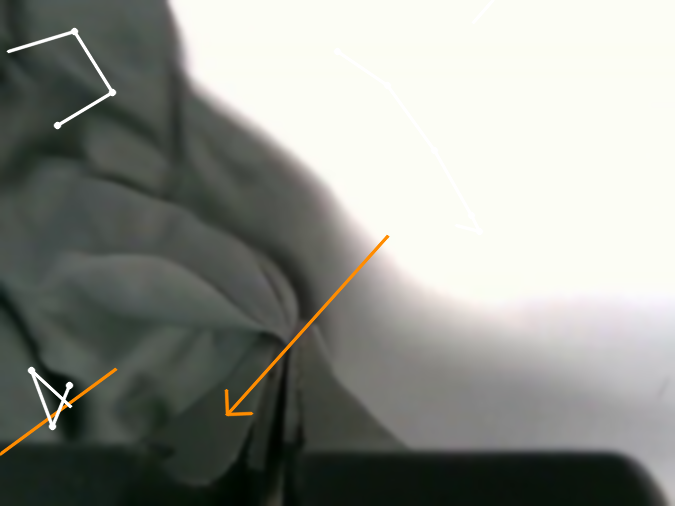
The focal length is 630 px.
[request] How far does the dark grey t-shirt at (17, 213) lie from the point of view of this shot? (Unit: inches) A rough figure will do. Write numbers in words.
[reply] eleven inches
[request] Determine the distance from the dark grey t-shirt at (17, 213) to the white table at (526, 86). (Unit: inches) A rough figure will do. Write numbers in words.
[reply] nine inches
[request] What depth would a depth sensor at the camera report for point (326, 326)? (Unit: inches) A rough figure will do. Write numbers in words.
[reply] eleven inches
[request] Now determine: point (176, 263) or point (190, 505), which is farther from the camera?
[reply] point (176, 263)
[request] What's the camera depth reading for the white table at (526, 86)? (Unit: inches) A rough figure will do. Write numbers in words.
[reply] nine inches
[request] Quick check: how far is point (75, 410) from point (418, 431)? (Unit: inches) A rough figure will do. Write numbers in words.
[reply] six inches
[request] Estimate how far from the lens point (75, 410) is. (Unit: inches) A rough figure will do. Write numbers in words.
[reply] eleven inches
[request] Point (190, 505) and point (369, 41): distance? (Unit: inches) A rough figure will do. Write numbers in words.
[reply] nine inches
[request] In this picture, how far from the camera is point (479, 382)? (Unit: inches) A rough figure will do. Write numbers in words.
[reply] ten inches
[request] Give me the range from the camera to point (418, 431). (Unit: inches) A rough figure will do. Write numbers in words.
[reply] ten inches
